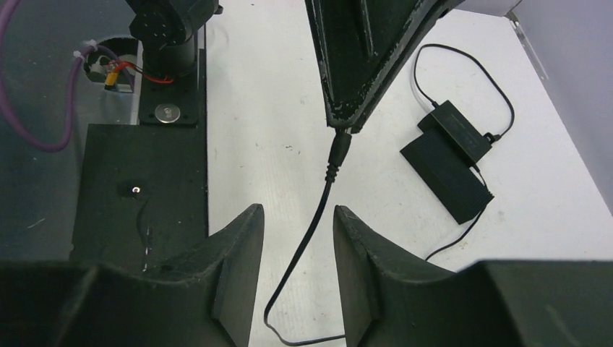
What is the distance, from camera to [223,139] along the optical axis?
41.3 centimetres

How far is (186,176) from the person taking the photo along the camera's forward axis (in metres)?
0.377

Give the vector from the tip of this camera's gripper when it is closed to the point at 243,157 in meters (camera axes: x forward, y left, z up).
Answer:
(0.261, 0.076, 0.039)

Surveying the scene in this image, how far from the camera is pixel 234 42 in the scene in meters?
0.487

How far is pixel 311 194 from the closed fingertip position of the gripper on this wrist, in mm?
266

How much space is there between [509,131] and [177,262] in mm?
660

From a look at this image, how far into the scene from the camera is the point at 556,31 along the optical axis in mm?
694

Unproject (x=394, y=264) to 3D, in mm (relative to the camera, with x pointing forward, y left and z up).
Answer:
(77, -22, -23)

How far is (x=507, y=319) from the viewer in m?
0.030

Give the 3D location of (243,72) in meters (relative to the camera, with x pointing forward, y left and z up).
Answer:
(0.467, 0.090, 0.150)

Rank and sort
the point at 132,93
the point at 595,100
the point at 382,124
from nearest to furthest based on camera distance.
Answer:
the point at 132,93, the point at 382,124, the point at 595,100

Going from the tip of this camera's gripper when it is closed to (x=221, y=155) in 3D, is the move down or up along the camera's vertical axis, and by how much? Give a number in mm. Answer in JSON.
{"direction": "up", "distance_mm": 41}

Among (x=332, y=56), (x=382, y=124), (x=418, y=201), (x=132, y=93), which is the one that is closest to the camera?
(x=332, y=56)

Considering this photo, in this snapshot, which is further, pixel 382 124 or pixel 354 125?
pixel 382 124

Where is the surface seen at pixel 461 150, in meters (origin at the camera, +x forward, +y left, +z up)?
(0.478, -0.241, 0.034)

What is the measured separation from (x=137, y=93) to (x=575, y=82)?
836mm

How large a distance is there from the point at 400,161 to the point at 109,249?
39.4 cm

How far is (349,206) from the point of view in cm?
42.2

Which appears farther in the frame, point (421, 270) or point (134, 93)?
point (134, 93)

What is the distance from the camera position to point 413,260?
82mm

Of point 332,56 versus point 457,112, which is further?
point 457,112

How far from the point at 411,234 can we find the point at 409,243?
0.044 feet

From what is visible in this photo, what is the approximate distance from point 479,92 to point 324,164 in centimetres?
38.2

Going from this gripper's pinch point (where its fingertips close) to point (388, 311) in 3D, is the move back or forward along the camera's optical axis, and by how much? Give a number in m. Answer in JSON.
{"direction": "back", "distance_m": 0.095}

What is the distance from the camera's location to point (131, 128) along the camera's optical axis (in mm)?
381

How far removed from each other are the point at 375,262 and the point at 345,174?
1.198 feet

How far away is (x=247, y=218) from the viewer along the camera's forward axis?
121mm
